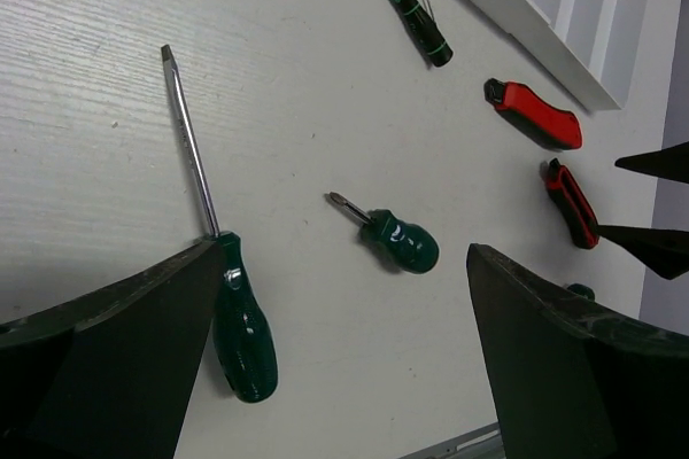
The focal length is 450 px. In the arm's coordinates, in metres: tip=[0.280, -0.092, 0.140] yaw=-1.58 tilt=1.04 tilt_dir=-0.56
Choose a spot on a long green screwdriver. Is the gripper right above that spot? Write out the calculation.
Long green screwdriver: pixel (244, 341)
Spot straight below the gripper: (193, 223)
Gap right in the image ≈ 0.016 m
Gap up in the image ≈ -0.062 m
Image right, in the arm's axes = (cos(yaw), sin(yaw)) = (cos(-1.58), sin(-1.58)) = (-0.009, -1.000)
Image up, in the arm's axes = (-sin(yaw), cos(yaw)) = (1.000, -0.009)
Move = gap right * image right + gap up * image up = 0.016 * (-0.009, -1.000) + (-0.062) * (1.000, -0.009) = (-0.062, -0.015) m
Goal = tip + move = (0.280, -0.092) + (-0.062, -0.015) = (0.218, -0.107) m
Length of the move = sqrt((-0.062)^2 + (-0.015)^2) = 0.064 m
Lined up (within 0.02 m)? 0.064 >= 0.02, so no
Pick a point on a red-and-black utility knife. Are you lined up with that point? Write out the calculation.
Red-and-black utility knife: pixel (555, 129)
Spot straight below the gripper: (193, 223)
Gap right in the image ≈ 0.350 m
Gap up in the image ≈ 0.073 m
Image right, in the arm's axes = (cos(yaw), sin(yaw)) = (cos(-1.58), sin(-1.58)) = (-0.009, -1.000)
Image up, in the arm's axes = (-sin(yaw), cos(yaw)) = (1.000, -0.009)
Move = gap right * image right + gap up * image up = 0.350 * (-0.009, -1.000) + 0.073 * (1.000, -0.009) = (0.070, -0.351) m
Goal = tip + move = (0.280, -0.092) + (0.070, -0.351) = (0.350, -0.443) m
Length of the move = sqrt(0.070^2 + (-0.351)^2) = 0.358 m
Lined up (within 0.02 m)? 0.358 >= 0.02, so no
